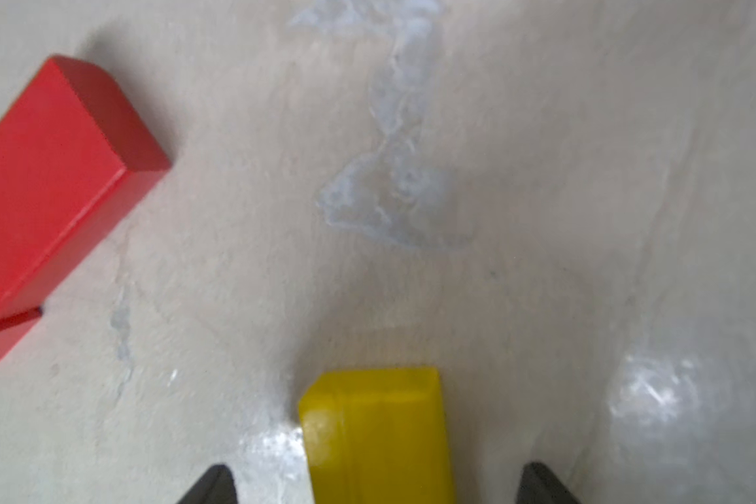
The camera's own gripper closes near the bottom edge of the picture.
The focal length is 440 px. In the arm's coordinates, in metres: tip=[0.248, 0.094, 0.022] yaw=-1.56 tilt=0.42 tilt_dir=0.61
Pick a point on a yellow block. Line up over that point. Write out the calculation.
Yellow block: at (384, 501)
Spot straight below the gripper: (379, 497)
Offset right in the image ≈ 0.002 m
Offset up in the image ≈ 0.000 m
Image right, in the arm's axes = (cos(yaw), sin(yaw)) = (cos(-1.56), sin(-1.56)) = (0.011, -1.000)
Image up, in the arm's axes = (-sin(yaw), cos(yaw)) = (1.000, 0.011)
Move = offset right * image right + offset up * image up = 0.002 * (0.011, -1.000) + 0.000 * (1.000, 0.011) = (0.000, -0.002) m
Target = tip + move = (0.248, 0.094) + (0.000, -0.002) = (0.248, 0.092) m
Distance to move = sqrt(0.000^2 + (-0.002)^2) = 0.002 m
Lined up before the move (within 0.02 m)? 0.002 < 0.02, so yes
